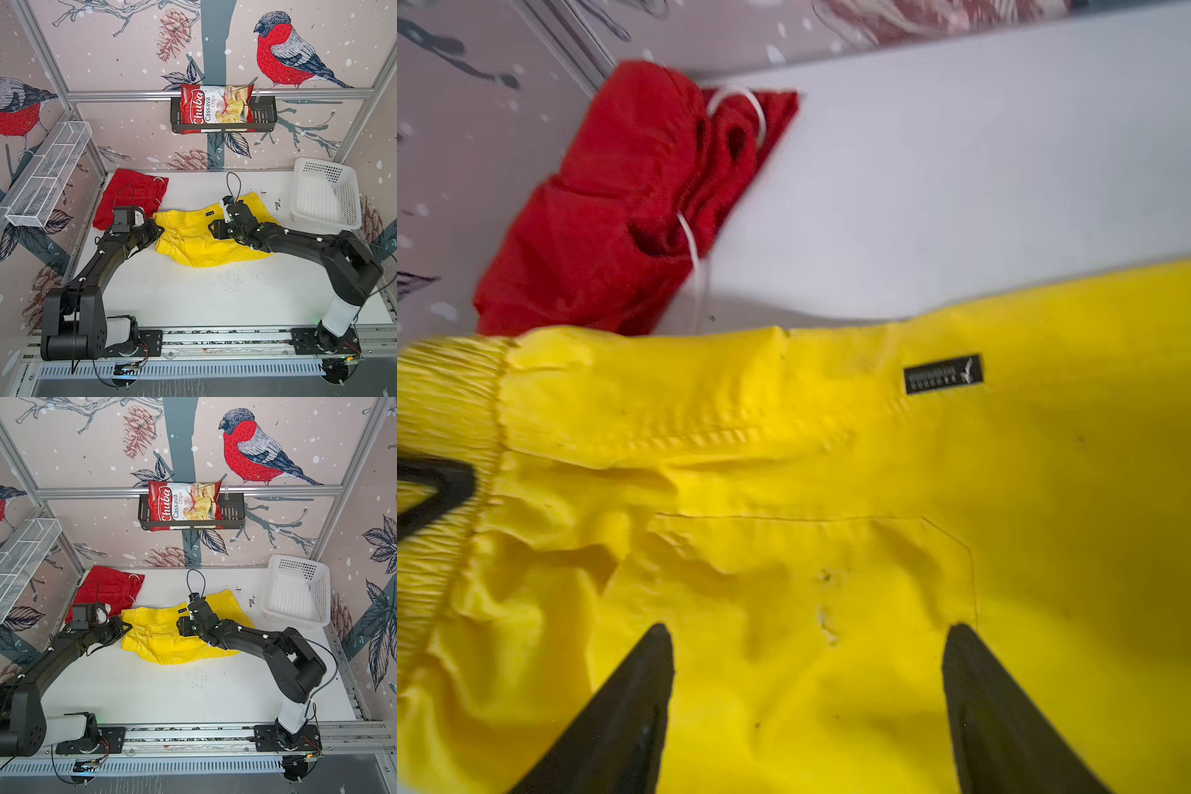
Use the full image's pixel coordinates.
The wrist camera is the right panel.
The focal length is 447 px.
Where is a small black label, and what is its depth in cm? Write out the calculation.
Position in the image: (942, 375)
Endpoints: (905, 381), (981, 368)
Size in pixels = sqrt((981 - 905)^2 + (381 - 368)^2) = 77 px
Real size: about 3.9 cm
Depth = focal length * real size / size in pixels = 447 * 3.9 / 77 = 22.6 cm
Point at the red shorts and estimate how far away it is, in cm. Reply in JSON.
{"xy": [617, 214], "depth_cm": 37.4}
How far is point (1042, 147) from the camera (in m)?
0.278
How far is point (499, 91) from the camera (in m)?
0.521
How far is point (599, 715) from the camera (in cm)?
6.8
